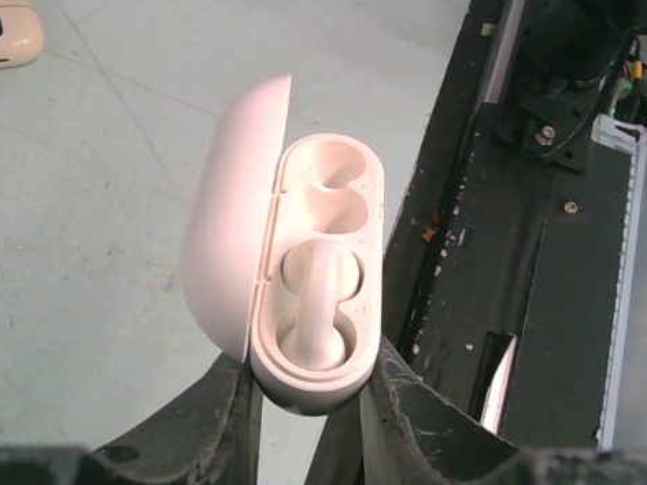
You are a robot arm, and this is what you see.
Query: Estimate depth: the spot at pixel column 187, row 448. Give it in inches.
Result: That's 3.0 in.
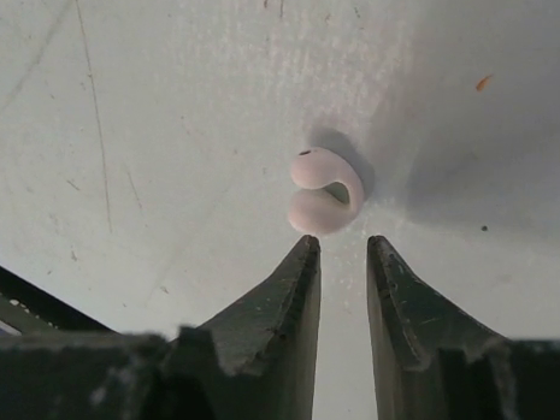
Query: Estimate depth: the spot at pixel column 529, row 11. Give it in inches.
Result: That's 4.0 in.
